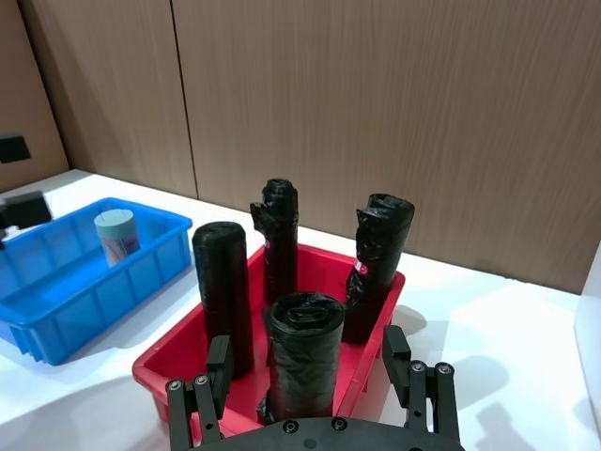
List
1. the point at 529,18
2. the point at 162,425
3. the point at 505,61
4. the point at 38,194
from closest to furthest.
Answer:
the point at 38,194 → the point at 162,425 → the point at 529,18 → the point at 505,61

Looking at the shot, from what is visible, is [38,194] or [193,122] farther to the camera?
[193,122]

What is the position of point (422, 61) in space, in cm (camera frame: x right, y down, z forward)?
(15.5, -20.6, 46.1)

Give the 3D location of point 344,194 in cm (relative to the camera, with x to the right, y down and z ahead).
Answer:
(7.3, -5.1, 59.4)

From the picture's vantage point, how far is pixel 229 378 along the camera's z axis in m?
0.15

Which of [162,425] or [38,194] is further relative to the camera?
[162,425]

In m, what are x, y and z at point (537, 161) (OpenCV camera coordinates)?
(0.294, -0.080, 0.451)

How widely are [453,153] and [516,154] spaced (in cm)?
7.5

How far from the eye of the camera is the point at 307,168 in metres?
0.60

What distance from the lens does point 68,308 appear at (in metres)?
0.38

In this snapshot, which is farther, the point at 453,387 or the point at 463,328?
the point at 463,328

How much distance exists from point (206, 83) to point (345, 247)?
36.1 centimetres

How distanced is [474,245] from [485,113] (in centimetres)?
18.9

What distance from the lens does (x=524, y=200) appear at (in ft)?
1.57

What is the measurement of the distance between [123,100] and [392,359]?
75.0cm

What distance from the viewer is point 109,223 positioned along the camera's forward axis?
48.5 centimetres

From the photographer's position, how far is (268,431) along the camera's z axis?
109 millimetres

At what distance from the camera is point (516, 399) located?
35.2 centimetres

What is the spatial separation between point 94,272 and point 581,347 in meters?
0.62

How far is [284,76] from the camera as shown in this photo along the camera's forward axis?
0.56 meters

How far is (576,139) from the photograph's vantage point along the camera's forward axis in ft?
1.39

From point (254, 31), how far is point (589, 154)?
46.8 cm

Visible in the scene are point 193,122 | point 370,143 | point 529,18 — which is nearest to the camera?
point 529,18
